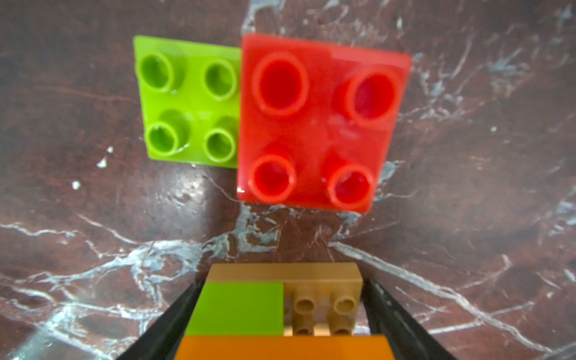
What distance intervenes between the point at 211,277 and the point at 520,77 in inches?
4.96

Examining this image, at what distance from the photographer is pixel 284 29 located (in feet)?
0.197

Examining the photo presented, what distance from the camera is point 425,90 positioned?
0.066 meters

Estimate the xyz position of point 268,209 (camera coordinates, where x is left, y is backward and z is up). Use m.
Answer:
(0.006, -0.081, -0.012)

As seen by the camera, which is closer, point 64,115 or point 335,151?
point 335,151

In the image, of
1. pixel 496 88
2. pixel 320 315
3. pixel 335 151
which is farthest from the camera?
pixel 320 315

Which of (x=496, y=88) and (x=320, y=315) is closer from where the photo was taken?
(x=496, y=88)

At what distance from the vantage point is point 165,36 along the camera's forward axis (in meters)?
0.061

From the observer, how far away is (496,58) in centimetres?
6.3

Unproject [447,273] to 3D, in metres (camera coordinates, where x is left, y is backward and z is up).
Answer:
(-0.075, -0.093, -0.042)

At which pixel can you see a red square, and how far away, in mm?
[318,124], 40 mm

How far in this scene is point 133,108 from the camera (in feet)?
0.223

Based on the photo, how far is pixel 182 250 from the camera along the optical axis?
8.8cm

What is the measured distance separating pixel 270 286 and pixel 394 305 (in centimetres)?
4.7

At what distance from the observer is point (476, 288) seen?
0.096 m

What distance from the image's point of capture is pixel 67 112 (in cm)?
6.8

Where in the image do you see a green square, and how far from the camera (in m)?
(190, 102), 0.057 m

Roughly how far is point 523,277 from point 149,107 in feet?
0.542

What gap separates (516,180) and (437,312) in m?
0.068
